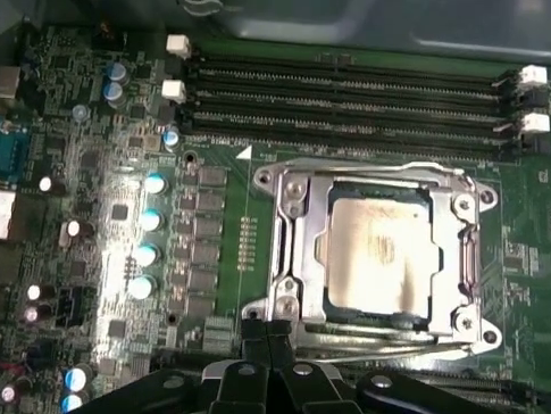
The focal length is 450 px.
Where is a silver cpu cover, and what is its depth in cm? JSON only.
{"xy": [376, 241], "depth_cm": 17.8}
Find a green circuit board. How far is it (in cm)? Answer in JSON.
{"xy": [542, 234], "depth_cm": 18.6}
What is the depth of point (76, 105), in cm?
19.7
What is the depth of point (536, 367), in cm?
17.6
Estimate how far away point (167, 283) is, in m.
0.18
